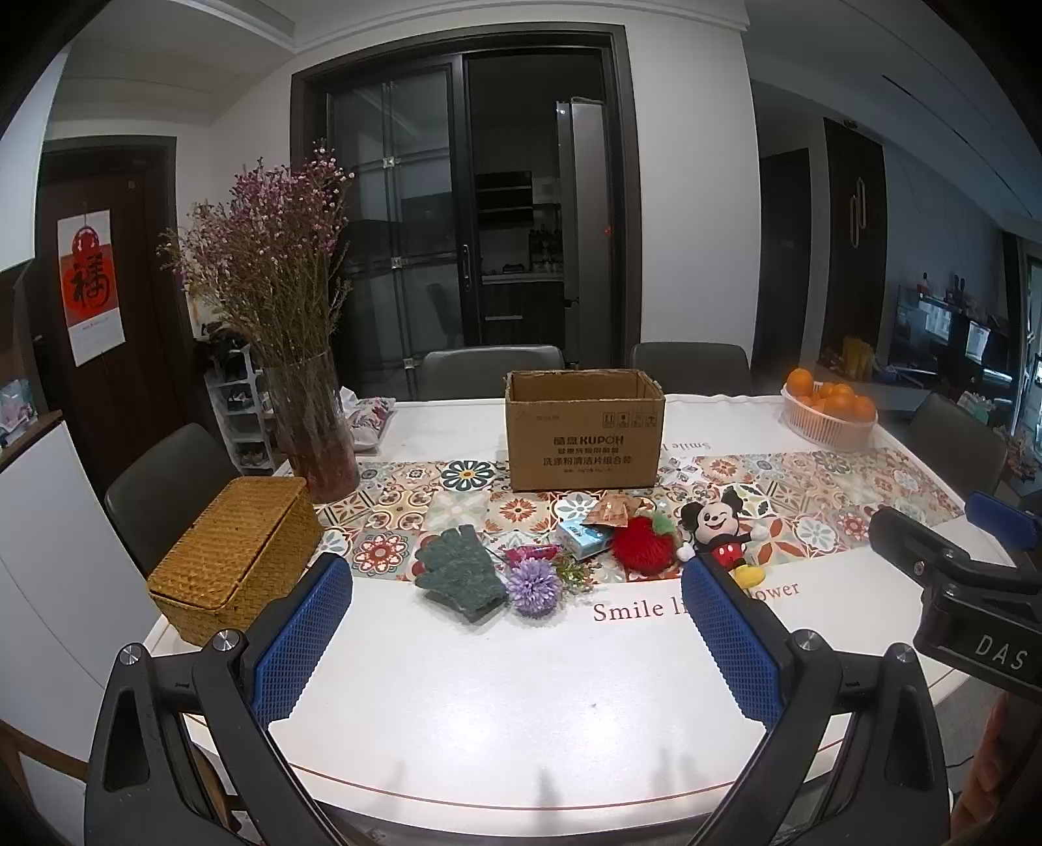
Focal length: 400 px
Query: Were the photo reflected across its horizontal midline, where would the Mickey Mouse plush end up, right or left?
Result: right
Query: Splitting the image down the middle and listing items per half, on which half's list, left or right, does the Mickey Mouse plush not appear?
Result: left
Query: Suppose a calibration error shifted a marker from the red plush fruit near [644, 544] to the green knitted glove. In which direction is the shift, right or left?
Result: left
Query: Printed on a clear overhead transparency and flipped over, which side of the red plush fruit near [644, 544] would the green knitted glove show up on, right or left?
Result: right
